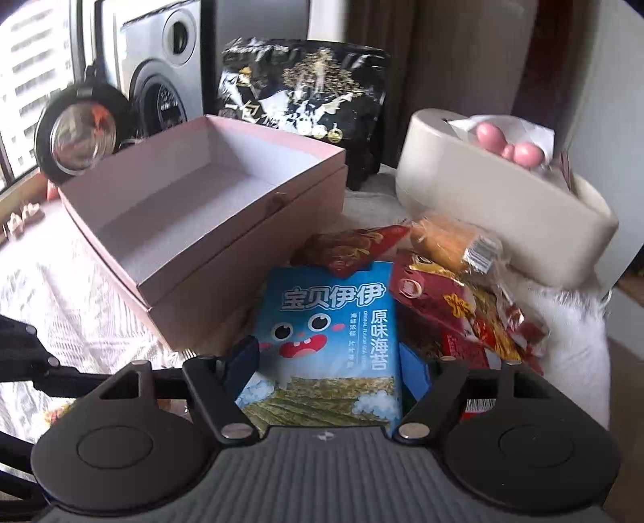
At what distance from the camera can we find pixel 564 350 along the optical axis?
0.192 metres

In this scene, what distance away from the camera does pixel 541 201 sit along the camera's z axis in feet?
0.659

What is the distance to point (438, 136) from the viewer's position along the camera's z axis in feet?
0.749

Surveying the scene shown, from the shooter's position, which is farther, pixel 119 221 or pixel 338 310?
pixel 119 221

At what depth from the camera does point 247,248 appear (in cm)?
18.6

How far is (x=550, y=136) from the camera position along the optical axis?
0.225m

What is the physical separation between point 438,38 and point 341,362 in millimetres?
798

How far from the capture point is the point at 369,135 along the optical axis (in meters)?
0.287

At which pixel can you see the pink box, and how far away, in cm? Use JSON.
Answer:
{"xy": [242, 258], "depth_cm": 18.5}

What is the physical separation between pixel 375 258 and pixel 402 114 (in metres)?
0.671

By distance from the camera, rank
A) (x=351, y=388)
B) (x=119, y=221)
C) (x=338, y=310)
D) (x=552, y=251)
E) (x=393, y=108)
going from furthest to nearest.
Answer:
(x=393, y=108)
(x=119, y=221)
(x=552, y=251)
(x=338, y=310)
(x=351, y=388)

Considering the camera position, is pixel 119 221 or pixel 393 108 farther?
pixel 393 108

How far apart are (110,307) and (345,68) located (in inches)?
12.35

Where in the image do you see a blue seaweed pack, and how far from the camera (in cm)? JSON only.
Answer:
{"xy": [334, 322], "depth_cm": 16.4}

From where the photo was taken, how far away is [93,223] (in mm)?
238

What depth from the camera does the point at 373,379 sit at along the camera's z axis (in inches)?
5.07

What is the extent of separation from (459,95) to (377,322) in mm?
752

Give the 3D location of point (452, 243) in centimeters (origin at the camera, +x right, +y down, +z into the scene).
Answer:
(9.5, -2.0, 21.0)

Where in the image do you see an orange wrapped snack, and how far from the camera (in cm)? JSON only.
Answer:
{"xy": [447, 237], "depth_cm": 21.5}

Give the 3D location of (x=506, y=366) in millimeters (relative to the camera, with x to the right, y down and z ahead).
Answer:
(56, 30, 77)
